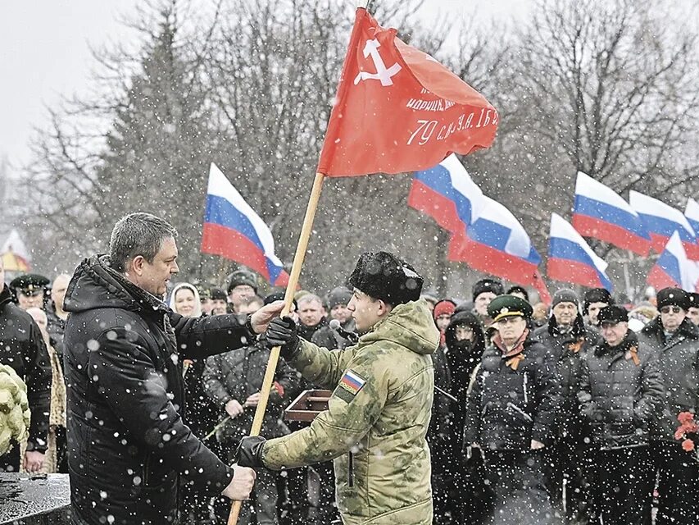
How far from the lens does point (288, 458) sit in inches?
171

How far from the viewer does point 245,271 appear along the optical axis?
1029cm

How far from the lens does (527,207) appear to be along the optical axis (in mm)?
23616

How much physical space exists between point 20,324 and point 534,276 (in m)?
7.52

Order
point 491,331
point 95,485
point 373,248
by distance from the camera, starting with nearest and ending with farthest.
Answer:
point 95,485 < point 491,331 < point 373,248

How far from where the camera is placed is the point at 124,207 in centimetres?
2135

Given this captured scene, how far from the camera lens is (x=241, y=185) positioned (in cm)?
1949

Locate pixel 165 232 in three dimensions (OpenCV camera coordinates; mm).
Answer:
(-766, -124, 4147)

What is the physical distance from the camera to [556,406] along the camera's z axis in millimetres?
7614

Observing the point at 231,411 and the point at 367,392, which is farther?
the point at 231,411

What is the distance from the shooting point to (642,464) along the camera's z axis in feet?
28.9

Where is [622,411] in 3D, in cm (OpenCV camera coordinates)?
(239, 130, 868)

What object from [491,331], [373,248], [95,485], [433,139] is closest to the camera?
[95,485]

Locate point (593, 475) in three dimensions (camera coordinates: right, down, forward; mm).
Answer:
(2233, 1945, 9063)

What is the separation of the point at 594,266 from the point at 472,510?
4.34 metres

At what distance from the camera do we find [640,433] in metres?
8.65

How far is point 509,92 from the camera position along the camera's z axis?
78.3 ft

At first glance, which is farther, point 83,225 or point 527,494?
point 83,225

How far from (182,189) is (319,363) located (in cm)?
1521

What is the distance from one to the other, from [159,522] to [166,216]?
16143 millimetres

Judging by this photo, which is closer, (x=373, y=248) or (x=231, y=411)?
(x=231, y=411)

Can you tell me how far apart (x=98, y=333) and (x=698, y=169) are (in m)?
22.9

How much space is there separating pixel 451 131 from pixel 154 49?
1808 centimetres
